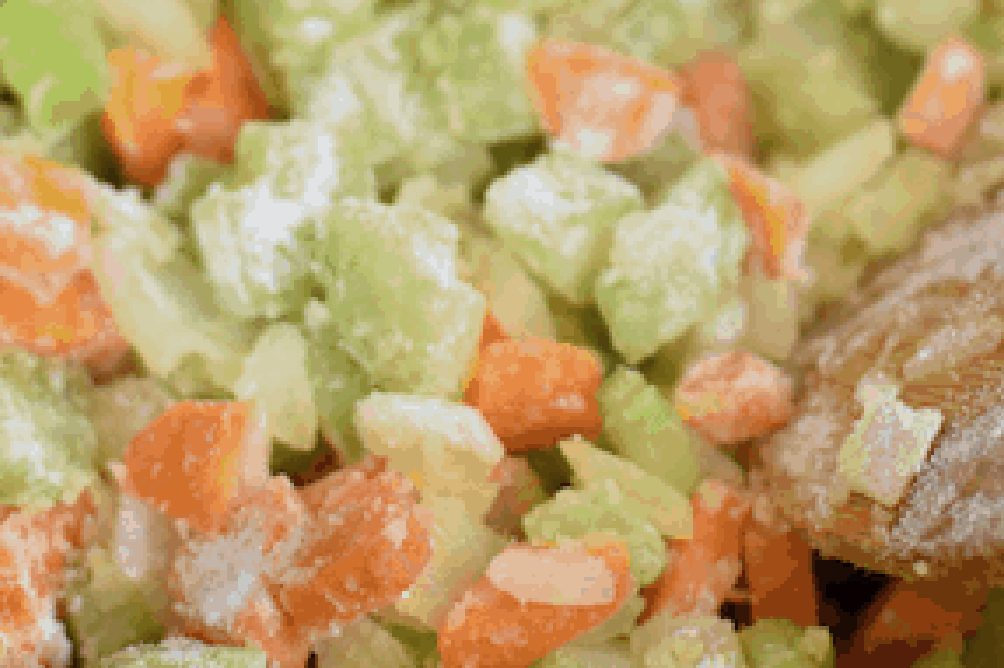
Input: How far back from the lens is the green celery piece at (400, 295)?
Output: 0.207 m
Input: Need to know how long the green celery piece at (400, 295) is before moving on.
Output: 0.016 m
